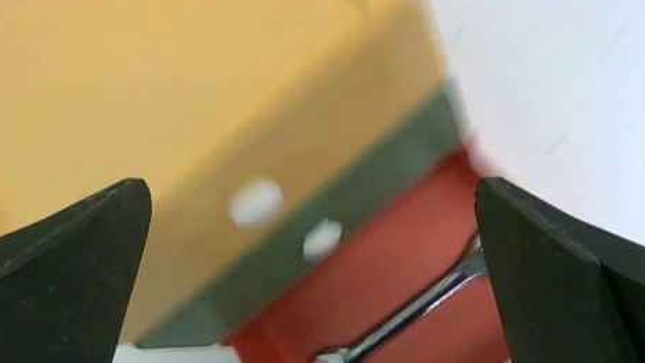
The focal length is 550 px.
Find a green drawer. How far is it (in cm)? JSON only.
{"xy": [362, 193], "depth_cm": 26.8}
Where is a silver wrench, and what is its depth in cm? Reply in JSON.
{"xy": [404, 317], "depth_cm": 35.3}
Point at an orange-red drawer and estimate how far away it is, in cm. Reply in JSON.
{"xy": [372, 275], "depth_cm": 37.1}
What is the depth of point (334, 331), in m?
0.367
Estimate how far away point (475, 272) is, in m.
0.348
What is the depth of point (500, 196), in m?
0.130
